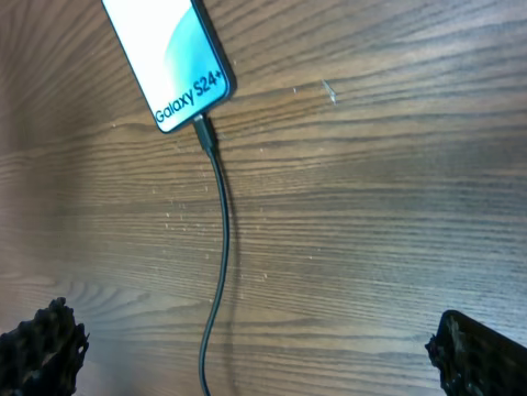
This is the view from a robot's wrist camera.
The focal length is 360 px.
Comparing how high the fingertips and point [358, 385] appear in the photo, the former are higher.
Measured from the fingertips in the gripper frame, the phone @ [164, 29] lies 67 mm to the left, 74 mm up and 183 mm forward.
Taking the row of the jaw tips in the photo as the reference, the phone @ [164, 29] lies above it.
